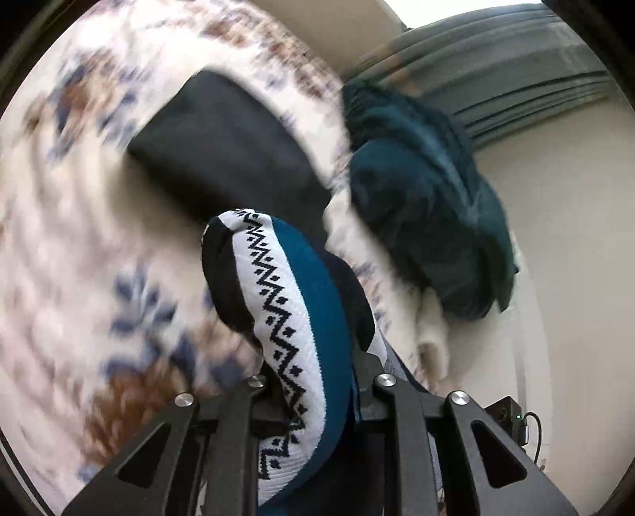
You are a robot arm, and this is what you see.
- From the camera, how far is the point at <179, 134>? A rough figure will do.
- 18 centimetres
- closer one? the point at <473, 393> / the point at <214, 200>
- The point at <214, 200>
- farther from camera: the point at <523, 285> than the point at <258, 253>? Answer yes or no.
- Yes
- Less than 100 centimetres between the lens and the point at <487, 386>? Answer yes or no.
- Yes
